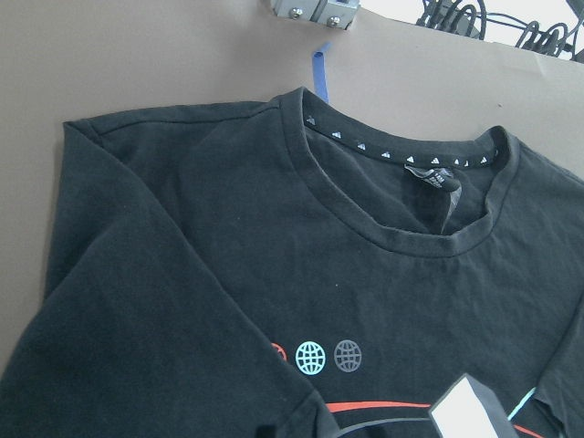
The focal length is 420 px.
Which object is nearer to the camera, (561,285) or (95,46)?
(95,46)

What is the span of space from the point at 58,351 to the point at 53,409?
25 millimetres

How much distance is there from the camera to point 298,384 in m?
0.23

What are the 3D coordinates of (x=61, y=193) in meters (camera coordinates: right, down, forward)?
(-0.120, -0.014, 0.220)

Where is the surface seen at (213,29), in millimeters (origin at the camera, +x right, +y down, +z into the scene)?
(-56, -137, 304)

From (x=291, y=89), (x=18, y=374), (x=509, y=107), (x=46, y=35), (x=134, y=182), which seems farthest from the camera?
(x=509, y=107)

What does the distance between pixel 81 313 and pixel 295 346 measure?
111 mm

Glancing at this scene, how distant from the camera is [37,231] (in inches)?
8.53

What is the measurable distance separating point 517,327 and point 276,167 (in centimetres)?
20.2

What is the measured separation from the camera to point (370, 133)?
316mm

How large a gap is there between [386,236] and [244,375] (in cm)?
12.7

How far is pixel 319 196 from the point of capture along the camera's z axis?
27.5 cm

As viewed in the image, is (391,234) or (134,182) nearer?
(134,182)

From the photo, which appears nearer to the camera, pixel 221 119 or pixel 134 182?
pixel 134 182

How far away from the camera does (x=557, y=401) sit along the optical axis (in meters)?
0.28

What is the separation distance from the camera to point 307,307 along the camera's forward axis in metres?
0.25

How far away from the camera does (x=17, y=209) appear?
21.6 cm

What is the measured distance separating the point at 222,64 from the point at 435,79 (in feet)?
0.63

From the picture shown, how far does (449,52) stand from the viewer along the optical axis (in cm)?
39.4

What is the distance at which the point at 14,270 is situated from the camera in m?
0.21

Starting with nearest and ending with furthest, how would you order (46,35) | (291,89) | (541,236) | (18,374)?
1. (18,374)
2. (46,35)
3. (291,89)
4. (541,236)

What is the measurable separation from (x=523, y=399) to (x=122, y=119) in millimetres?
307

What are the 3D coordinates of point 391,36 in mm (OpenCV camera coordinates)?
(86, -162, 370)
